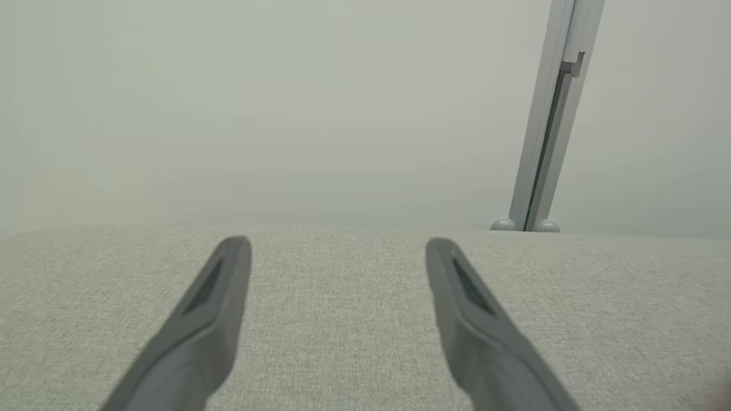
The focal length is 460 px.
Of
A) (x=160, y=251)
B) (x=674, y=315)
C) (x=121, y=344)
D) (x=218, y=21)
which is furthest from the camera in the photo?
(x=218, y=21)

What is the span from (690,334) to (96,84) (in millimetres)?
767

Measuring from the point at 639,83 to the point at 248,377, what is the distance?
2.203ft

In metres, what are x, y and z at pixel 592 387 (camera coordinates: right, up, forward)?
(0.129, -0.103, 0.258)

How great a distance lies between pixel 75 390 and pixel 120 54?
1.818ft

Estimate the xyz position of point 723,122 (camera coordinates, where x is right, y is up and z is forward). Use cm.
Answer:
(53.3, 12.3, 68.5)

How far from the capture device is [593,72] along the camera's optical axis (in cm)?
66.1

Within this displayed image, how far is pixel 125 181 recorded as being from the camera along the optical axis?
73.8cm

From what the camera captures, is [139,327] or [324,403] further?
[139,327]

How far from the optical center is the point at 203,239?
0.429 m

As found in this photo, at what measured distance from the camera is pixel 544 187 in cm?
73.9

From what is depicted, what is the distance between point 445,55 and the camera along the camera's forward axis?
2.141 ft

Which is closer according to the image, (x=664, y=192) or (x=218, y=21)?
(x=218, y=21)

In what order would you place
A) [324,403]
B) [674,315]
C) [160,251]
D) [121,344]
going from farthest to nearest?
[160,251] → [674,315] → [121,344] → [324,403]

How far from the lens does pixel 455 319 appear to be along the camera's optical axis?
8.2 cm

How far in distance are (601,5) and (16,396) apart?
0.741m

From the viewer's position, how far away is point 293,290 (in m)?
0.340

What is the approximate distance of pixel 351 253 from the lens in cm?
39.8

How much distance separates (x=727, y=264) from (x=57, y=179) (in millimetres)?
897

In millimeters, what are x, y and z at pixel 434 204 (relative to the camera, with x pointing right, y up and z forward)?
(113, 1, 747)

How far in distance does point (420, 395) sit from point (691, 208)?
2.331 feet

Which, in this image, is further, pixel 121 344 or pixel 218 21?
pixel 218 21

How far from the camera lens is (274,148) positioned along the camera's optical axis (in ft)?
2.335
